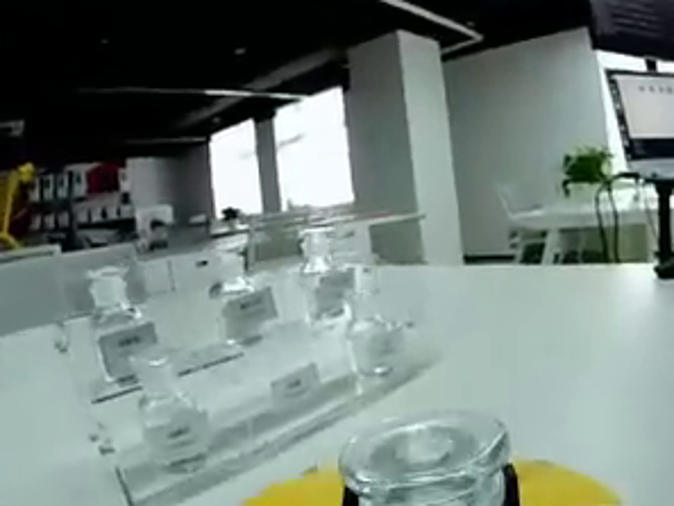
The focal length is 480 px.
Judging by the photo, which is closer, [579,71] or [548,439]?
[548,439]

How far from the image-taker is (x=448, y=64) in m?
5.474

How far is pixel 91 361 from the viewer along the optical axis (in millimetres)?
326

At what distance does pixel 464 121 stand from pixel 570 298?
5.175 m

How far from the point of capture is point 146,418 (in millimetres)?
311

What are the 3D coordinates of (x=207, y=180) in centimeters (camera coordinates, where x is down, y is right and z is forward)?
(-101.1, -188.1, 669.0)

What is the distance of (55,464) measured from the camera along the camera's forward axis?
1.128 feet

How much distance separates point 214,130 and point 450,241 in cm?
378.9

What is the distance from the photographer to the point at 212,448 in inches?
12.90

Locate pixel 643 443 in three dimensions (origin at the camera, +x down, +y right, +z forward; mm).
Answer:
(134, 200, 257)

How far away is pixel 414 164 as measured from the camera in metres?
4.434

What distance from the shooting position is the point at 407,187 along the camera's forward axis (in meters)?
4.510

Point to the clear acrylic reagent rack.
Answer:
(243,402)

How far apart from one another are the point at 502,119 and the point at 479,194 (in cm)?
92.0

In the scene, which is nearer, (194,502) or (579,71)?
(194,502)

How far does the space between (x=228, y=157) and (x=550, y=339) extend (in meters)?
6.332

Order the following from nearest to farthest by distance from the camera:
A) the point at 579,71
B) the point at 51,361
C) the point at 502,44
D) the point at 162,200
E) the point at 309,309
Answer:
the point at 309,309 < the point at 51,361 < the point at 579,71 < the point at 502,44 < the point at 162,200

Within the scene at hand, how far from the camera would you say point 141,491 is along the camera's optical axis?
11.49 inches
